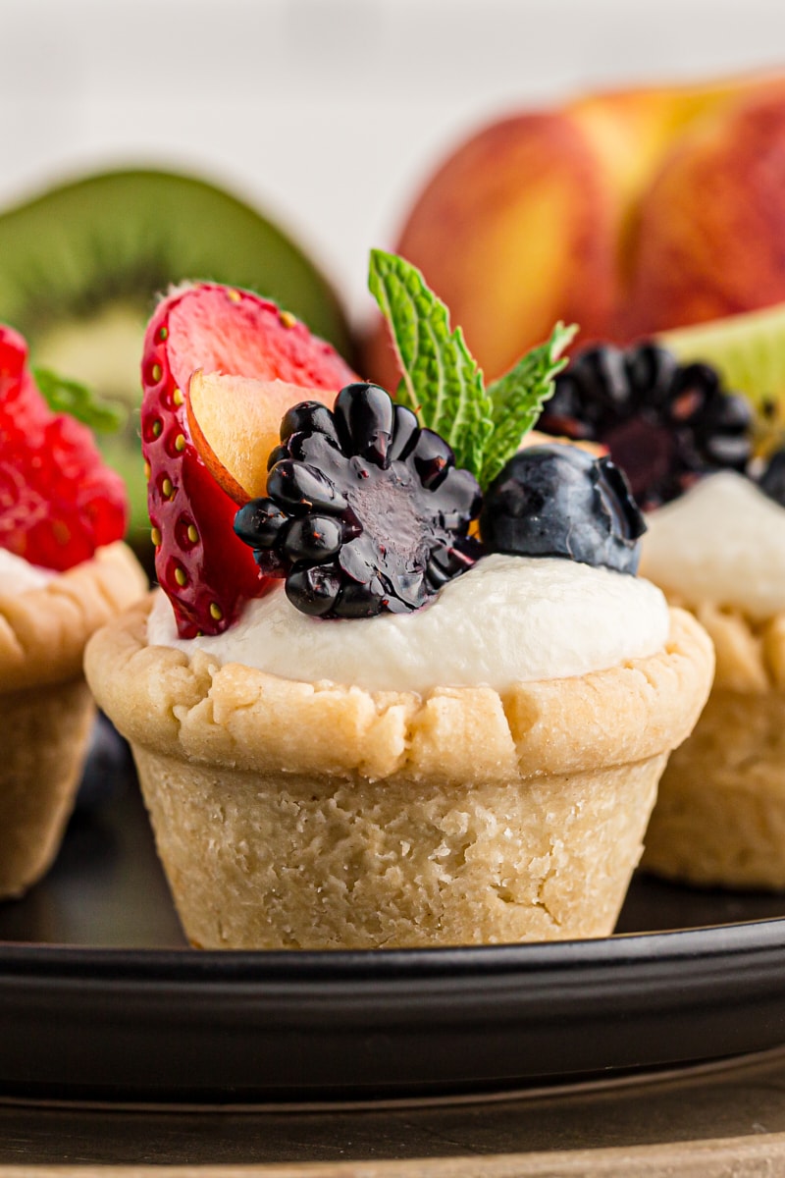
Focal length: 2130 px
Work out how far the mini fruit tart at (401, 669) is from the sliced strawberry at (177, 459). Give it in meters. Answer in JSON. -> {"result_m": 0.024}
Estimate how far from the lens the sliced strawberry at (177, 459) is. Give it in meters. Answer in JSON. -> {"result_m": 0.167}
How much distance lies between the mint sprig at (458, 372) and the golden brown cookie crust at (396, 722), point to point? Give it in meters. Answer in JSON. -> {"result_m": 0.032}
